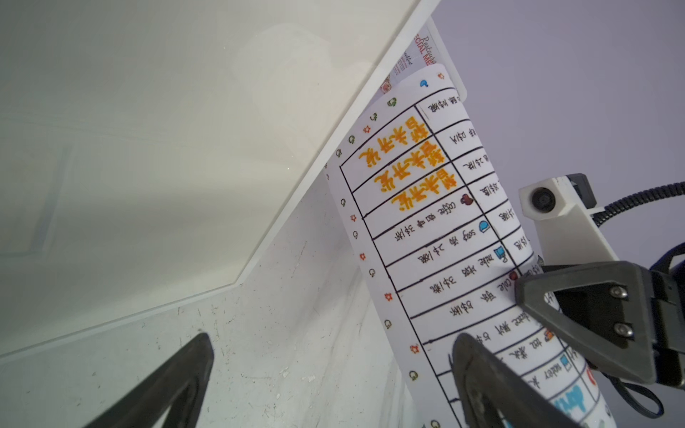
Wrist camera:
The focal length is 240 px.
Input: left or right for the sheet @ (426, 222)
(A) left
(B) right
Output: B
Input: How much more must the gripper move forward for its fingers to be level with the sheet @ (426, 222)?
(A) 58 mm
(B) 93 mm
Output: B
